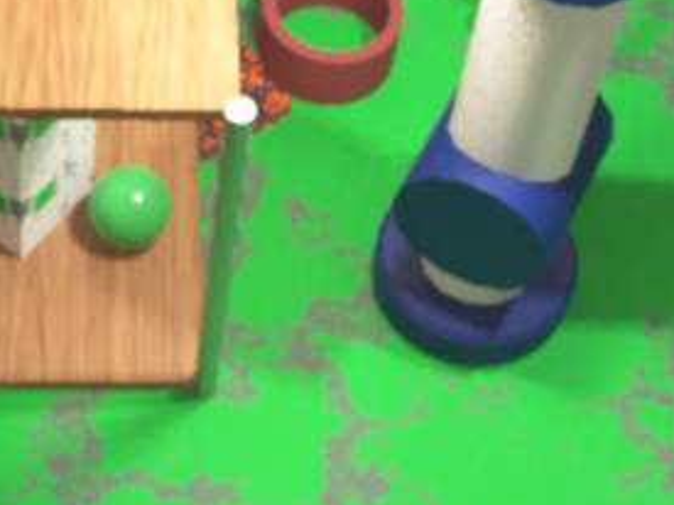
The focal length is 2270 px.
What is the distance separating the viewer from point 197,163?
1.481m

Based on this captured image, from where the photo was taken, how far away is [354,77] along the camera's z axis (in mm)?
1505

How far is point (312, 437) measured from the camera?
1.396m

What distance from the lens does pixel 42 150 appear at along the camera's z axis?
1354mm

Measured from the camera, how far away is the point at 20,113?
3.755 feet

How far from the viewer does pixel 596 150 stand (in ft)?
4.434

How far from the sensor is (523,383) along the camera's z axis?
1.433 metres
